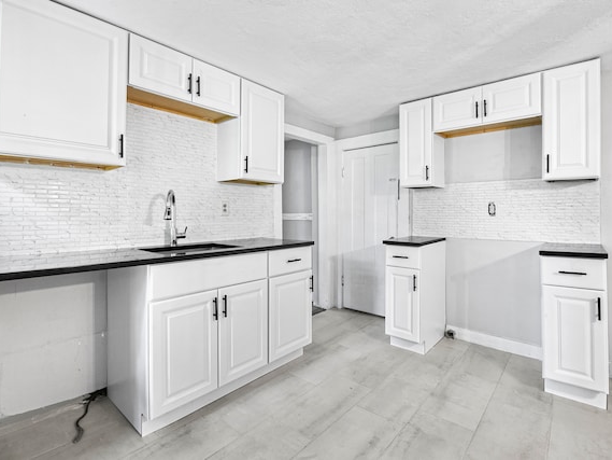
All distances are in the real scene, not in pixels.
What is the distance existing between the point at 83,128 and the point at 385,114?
2.83 meters

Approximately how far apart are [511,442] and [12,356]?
9.14 feet

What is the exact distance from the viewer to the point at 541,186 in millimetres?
2660

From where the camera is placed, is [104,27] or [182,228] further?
[182,228]

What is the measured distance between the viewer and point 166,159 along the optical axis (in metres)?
2.46

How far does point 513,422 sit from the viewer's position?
1.85 meters

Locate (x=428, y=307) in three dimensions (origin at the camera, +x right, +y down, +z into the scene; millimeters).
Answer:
(1099, 692, 2858)

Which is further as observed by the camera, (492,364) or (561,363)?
(492,364)

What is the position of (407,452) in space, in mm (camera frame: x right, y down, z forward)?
(517, 1135, 1633)

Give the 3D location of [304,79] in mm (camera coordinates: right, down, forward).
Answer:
(-6, -1247, 2675)

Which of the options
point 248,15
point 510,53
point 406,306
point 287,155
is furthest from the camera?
point 287,155

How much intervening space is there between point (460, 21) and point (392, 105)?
4.54ft

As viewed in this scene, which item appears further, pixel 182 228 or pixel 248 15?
pixel 182 228

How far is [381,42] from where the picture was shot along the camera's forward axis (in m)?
2.11

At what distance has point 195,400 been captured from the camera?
6.57 ft

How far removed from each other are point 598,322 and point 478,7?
2.01m

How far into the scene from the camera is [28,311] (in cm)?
192

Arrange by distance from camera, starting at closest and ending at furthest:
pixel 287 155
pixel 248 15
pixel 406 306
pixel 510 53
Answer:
pixel 248 15, pixel 510 53, pixel 406 306, pixel 287 155

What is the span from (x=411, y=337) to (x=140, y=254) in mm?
2210

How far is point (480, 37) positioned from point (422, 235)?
1.86m

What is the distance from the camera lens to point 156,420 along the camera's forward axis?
1.83 m

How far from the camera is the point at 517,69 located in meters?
2.44

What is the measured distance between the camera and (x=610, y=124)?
2384 mm
